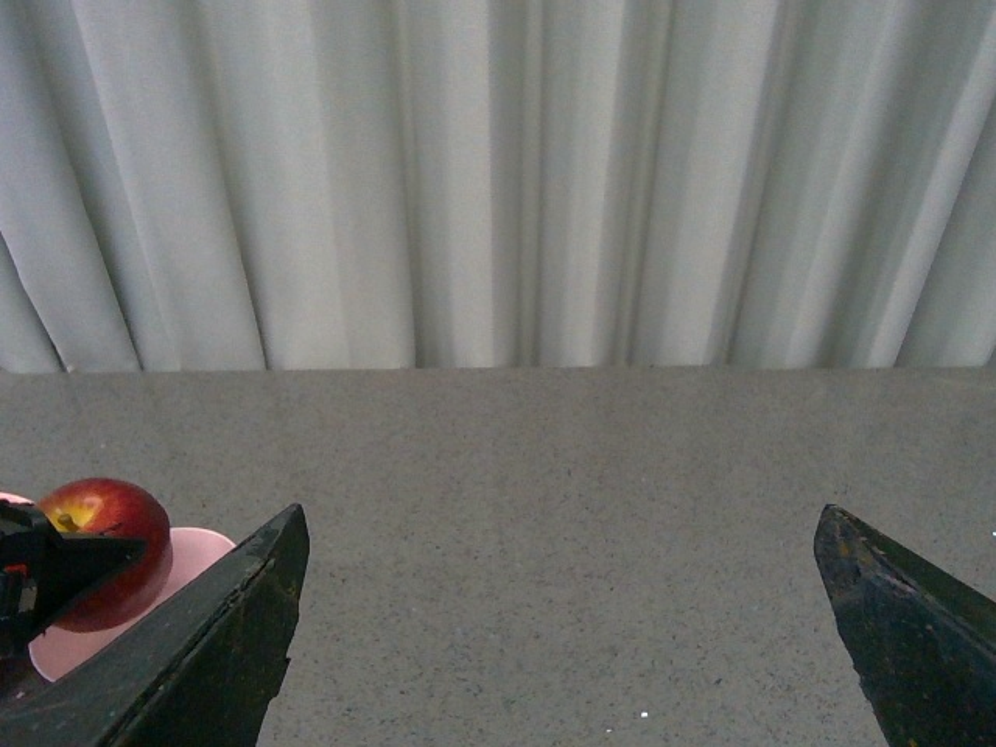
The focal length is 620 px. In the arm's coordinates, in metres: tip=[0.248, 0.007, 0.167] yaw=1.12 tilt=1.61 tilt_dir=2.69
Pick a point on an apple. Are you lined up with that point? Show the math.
Apple: at (105, 506)
Going straight down, the gripper lands: below the picture
Offset right in the picture ~ -0.235 m
Offset up in the picture ~ 0.199 m
Picture right, in the arm's axes = (cos(yaw), sin(yaw)) = (cos(1.12), sin(1.12)) = (0.436, 0.900)
Picture up, in the arm's axes = (-sin(yaw), cos(yaw)) = (-0.900, 0.436)
Move = offset right * picture right + offset up * picture up = -0.235 * (0.436, 0.900) + 0.199 * (-0.900, 0.436) = (-0.282, -0.125) m
New position = tip + move = (0.248, 0.007) + (-0.282, -0.125) = (-0.034, -0.118) m
Distance to move = sqrt((-0.282)**2 + (-0.125)**2) = 0.308 m
Lined up (within 0.02 m)? 0.308 >= 0.02, so no
